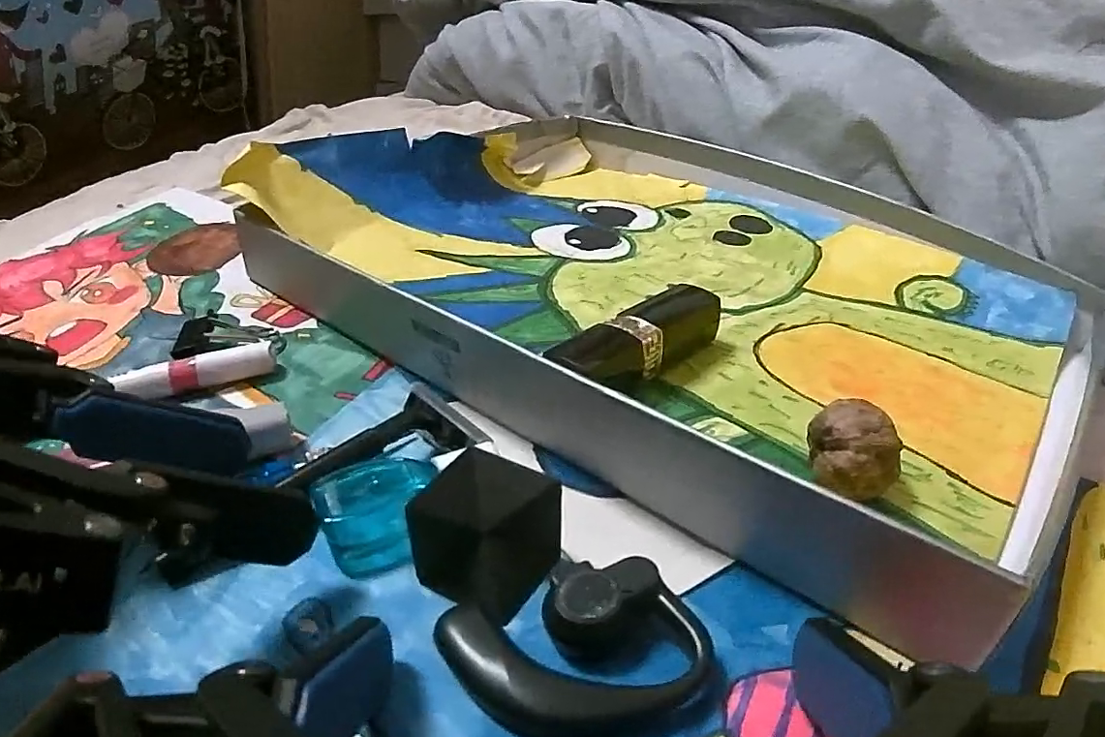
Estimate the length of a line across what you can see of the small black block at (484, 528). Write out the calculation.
True size ≈ 3.7 cm
Edges: (449, 598), (517, 464)
Size in the image = √((517 − 449)² + (598 − 464)²) = 150 px
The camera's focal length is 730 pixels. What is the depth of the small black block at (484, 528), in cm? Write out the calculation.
Depth = focal length × true size ÷ size in the image = 730 × 3.7 ÷ 150 = 18.0 cm
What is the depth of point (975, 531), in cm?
19.4
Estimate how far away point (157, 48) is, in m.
0.779
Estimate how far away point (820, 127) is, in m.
0.355
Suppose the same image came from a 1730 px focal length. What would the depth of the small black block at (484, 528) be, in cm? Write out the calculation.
Depth = focal length × true size ÷ size in the image = 1730 × 3.7 ÷ 150 = 42.7 cm
